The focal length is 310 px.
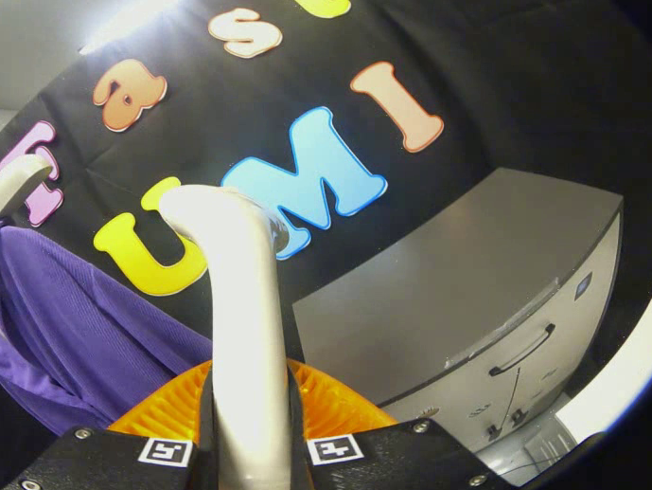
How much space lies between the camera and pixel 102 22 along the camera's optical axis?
1535 mm

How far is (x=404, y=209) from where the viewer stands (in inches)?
32.50

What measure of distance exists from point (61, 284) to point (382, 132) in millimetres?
805

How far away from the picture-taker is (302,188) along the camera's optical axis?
2.578ft

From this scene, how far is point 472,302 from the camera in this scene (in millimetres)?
370

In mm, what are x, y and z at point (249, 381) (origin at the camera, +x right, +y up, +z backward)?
(-25, -58, -102)

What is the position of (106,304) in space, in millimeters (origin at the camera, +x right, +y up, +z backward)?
(-231, -80, -268)

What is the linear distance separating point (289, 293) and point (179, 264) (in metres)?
0.313

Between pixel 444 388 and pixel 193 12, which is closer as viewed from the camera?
pixel 444 388

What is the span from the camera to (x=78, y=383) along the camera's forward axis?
253mm

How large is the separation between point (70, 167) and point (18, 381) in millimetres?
761

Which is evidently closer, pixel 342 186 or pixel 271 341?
pixel 271 341

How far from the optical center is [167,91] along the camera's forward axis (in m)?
0.690

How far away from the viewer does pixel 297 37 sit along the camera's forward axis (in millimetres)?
704

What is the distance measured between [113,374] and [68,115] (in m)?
0.921

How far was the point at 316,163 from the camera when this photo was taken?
778 mm

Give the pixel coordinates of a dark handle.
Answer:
[524, 352]

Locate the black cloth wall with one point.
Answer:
(484, 63)

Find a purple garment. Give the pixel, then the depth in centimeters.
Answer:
(67, 329), 24.6 centimeters

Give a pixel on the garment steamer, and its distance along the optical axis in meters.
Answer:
(238, 302), 0.120 meters

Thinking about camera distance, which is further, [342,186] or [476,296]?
[342,186]
